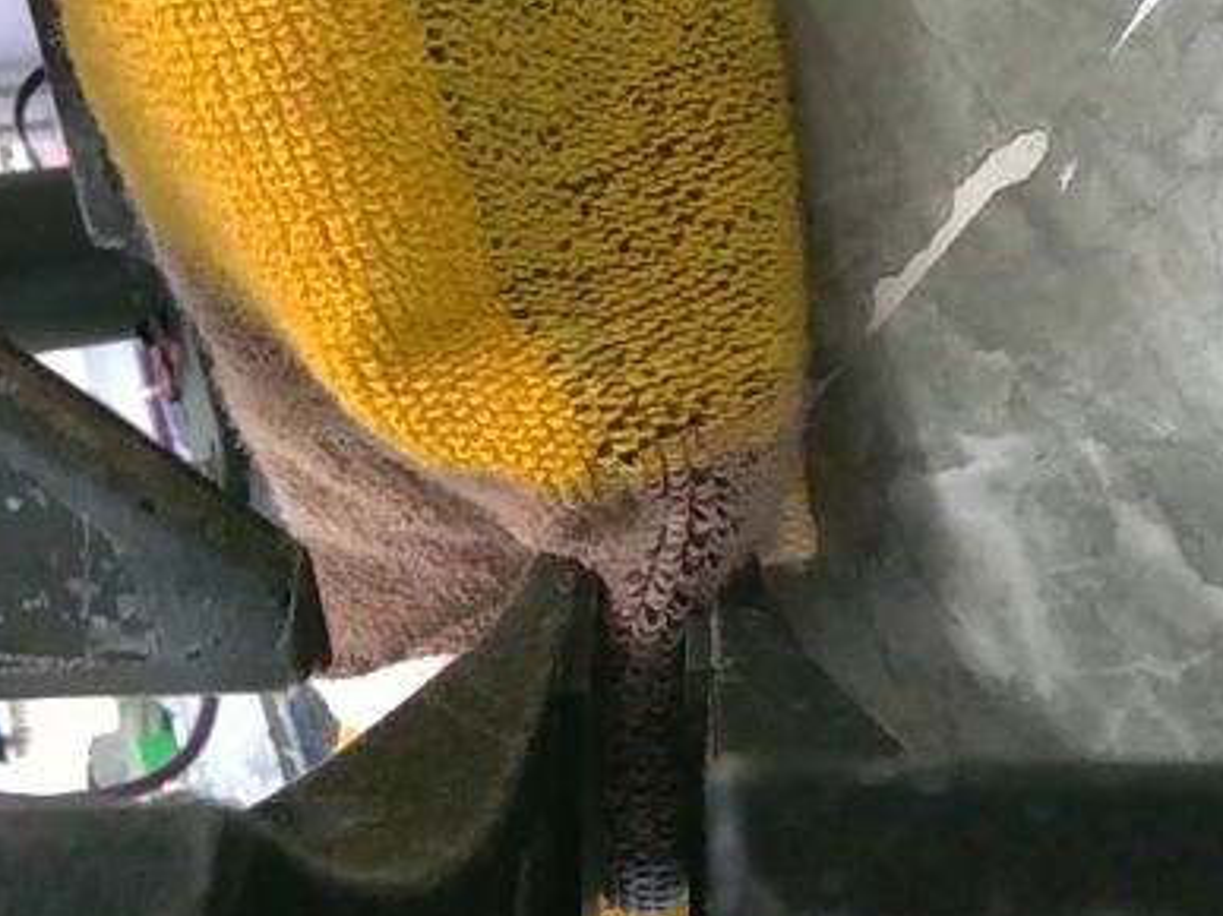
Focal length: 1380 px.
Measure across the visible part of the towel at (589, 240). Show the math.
Actual size ≈ 6.2 cm
Endpoints: (216, 370), (795, 169)
Apparent size = sqrt((795 - 216)^2 + (370 - 169)^2) = 613 px
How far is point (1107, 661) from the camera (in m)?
0.115
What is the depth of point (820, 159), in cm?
13.6
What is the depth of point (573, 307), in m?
0.119
